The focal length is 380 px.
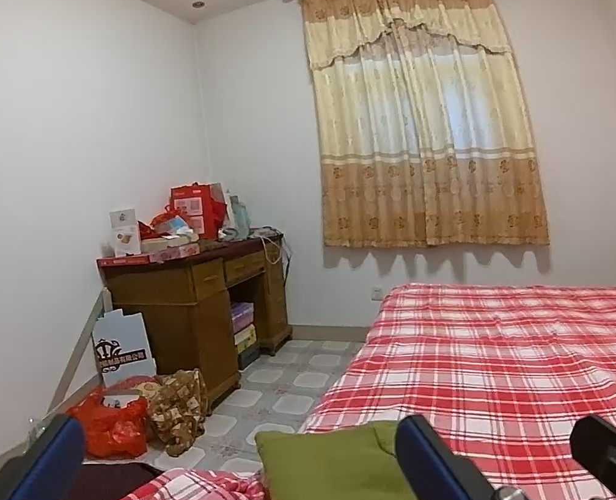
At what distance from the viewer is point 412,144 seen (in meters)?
2.25

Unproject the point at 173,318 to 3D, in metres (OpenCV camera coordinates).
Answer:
(-0.621, 0.314, 1.626)

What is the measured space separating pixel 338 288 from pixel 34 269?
73.76 inches

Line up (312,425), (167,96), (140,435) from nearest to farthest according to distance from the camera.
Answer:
(312,425) < (140,435) < (167,96)

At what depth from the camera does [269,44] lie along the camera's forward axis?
2510mm

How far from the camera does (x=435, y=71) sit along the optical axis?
7.003 feet

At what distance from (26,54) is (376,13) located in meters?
2.11

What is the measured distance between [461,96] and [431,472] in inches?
98.09

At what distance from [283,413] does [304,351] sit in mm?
775

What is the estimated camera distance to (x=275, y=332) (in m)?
2.40

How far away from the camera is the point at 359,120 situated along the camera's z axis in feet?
7.69

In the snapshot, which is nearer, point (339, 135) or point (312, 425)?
point (312, 425)

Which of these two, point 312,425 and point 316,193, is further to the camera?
point 316,193

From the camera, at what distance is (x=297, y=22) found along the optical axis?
2.42 meters

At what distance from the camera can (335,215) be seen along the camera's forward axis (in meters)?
2.45

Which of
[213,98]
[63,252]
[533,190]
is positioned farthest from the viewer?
[213,98]

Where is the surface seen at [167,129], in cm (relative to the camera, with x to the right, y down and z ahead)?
(-90.0, -83.6, 229.4)

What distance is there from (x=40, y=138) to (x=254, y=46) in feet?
5.80

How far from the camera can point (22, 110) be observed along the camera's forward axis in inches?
49.42

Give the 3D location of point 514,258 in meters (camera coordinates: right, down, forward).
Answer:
(1.352, 0.003, 2.165)

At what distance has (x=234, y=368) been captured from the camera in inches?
72.95

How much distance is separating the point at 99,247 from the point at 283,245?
1.29 meters

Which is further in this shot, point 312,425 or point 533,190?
point 533,190
